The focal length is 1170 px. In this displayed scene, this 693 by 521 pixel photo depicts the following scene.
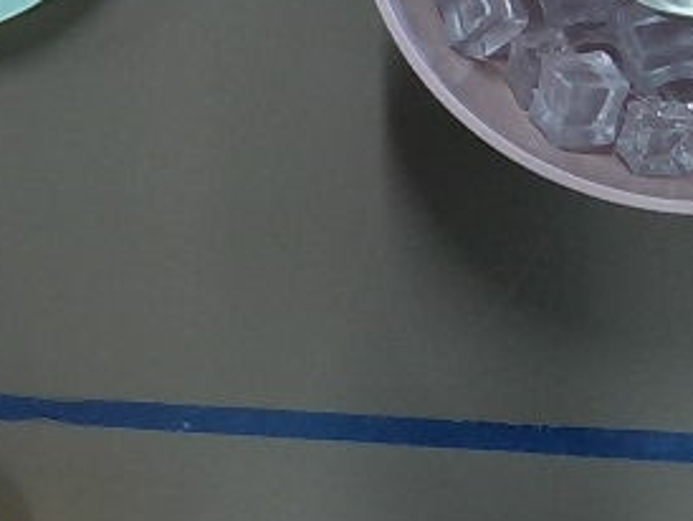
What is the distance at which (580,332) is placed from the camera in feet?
1.339

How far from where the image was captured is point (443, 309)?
418 mm

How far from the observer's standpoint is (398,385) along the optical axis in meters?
0.422

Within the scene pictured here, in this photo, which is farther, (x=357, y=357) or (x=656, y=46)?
(x=357, y=357)

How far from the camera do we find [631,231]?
404 mm

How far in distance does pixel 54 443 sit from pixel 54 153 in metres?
0.109

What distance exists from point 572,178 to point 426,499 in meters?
0.153

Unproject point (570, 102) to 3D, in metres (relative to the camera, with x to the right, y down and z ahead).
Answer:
(0.070, -0.049, 0.358)

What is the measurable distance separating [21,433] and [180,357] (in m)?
0.069

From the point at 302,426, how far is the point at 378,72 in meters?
0.131

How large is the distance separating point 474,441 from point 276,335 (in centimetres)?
8.0

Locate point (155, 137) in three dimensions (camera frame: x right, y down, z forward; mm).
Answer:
(-72, -46, 442)

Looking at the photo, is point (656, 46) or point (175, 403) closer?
point (656, 46)

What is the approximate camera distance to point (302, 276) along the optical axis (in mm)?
430

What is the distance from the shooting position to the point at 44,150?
0.452 metres

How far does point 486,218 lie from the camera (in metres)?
0.415

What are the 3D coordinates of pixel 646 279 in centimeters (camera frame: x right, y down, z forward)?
(10.3, 0.6, 40.3)

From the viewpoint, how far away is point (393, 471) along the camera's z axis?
42.3 centimetres

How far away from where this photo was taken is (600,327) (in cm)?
40.7

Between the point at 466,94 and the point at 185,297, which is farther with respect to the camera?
the point at 185,297

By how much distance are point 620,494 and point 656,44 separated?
154 mm
